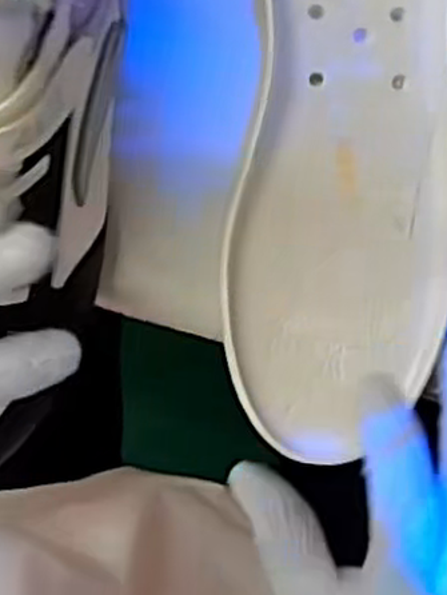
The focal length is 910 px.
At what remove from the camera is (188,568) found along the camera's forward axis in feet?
1.478

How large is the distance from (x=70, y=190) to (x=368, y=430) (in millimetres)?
147

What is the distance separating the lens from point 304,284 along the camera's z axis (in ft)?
1.301

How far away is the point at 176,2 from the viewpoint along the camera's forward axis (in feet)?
1.325

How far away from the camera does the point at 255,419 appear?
387 millimetres

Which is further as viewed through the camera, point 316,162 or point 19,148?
point 316,162

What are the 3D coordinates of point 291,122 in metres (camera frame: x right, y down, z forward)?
(0.029, -0.075, 0.384)

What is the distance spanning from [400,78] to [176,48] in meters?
0.103

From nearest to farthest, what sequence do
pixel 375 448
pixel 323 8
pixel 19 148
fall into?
pixel 19 148 < pixel 375 448 < pixel 323 8

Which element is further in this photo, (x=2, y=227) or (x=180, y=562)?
(x=180, y=562)

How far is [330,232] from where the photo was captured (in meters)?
0.396

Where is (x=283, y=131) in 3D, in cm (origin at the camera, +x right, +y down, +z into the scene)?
(2.6, -7.1, 38.4)

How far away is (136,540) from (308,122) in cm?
20.6

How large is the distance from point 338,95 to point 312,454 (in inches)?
6.04

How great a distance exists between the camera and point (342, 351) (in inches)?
15.68

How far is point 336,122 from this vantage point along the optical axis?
0.387m

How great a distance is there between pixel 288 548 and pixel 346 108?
187 millimetres

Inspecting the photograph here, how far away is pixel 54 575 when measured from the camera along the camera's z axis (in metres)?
0.343

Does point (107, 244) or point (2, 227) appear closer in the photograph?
point (2, 227)

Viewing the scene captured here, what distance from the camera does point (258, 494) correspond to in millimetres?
397

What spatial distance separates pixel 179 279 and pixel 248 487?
96mm

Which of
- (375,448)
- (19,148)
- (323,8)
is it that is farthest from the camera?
(323,8)

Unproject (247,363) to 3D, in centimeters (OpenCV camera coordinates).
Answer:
(1.0, 2.8, 39.3)
